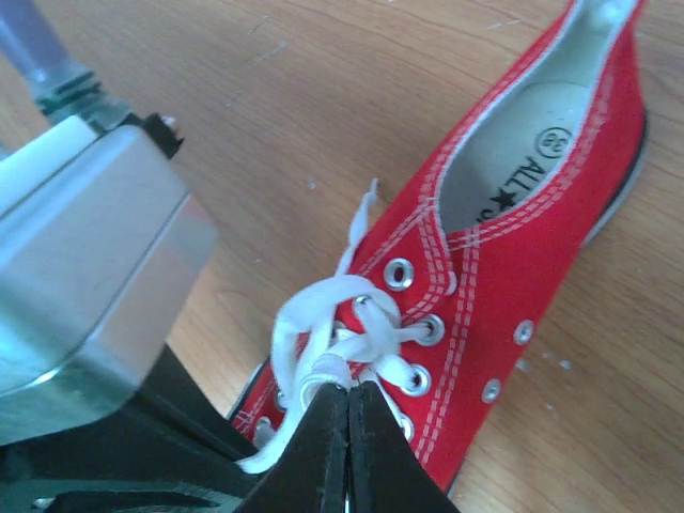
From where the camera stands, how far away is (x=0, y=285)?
0.048 meters

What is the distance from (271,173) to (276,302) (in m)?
0.075

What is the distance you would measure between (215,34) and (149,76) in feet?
0.202

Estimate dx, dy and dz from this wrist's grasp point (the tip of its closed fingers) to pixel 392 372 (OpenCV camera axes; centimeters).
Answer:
(1.4, 0.0, 2.6)

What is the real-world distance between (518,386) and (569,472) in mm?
32

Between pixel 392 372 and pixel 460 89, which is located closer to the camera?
pixel 392 372

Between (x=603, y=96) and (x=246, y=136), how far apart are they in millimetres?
191

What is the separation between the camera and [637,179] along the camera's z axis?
16.3cm

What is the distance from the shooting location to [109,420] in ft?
0.325

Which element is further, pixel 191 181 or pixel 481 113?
pixel 191 181

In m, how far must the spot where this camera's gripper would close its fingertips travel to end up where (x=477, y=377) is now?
0.048

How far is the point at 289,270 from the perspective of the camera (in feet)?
0.707

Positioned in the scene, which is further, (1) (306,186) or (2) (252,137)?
(2) (252,137)

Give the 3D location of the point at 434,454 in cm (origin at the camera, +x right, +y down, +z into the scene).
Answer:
(2.7, 5.9, 12.4)

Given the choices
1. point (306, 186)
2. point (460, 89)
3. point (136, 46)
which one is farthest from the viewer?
point (136, 46)

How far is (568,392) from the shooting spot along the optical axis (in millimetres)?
154

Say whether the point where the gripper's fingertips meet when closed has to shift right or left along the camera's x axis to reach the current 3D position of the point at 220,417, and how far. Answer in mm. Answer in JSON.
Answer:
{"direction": "left", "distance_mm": 39}

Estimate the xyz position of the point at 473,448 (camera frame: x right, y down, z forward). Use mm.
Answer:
(51, 74, 161)

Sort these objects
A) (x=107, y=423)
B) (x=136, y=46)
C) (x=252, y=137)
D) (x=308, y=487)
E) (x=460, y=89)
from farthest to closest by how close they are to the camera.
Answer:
1. (x=136, y=46)
2. (x=252, y=137)
3. (x=460, y=89)
4. (x=107, y=423)
5. (x=308, y=487)

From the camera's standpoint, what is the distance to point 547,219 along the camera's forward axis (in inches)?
4.68

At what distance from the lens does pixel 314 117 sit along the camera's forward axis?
23.7 cm

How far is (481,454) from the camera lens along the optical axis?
159 mm

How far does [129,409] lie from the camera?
0.342 ft

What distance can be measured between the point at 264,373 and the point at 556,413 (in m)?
0.110

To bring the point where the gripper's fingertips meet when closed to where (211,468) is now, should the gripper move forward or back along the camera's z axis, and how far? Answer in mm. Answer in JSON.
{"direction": "forward", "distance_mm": 23}

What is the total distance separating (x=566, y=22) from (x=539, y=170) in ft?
0.151

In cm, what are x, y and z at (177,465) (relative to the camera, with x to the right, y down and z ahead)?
(-4.4, 5.5, 11.0)
